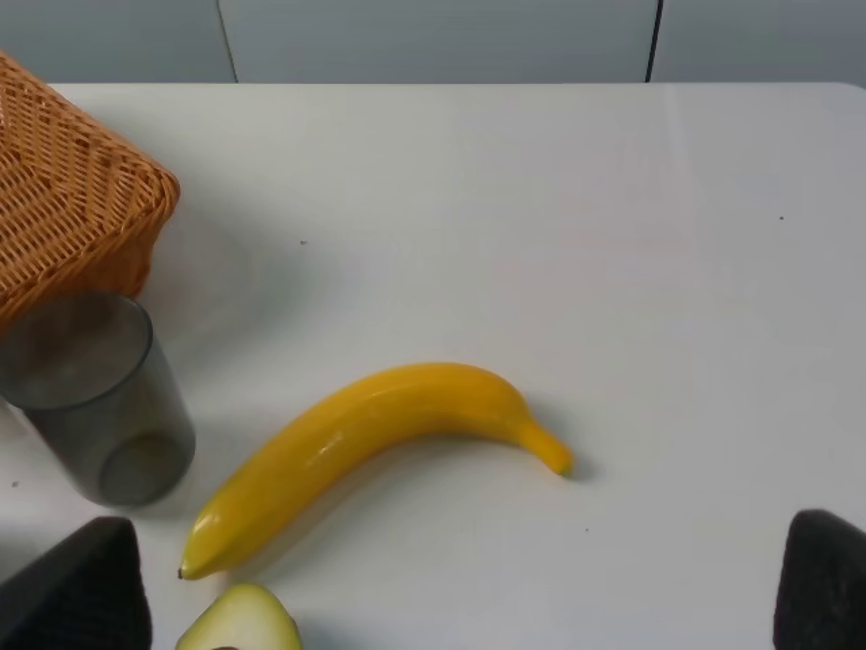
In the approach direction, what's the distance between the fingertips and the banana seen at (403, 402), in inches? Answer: About 10.9 in.
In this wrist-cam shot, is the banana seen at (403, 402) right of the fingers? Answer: No.
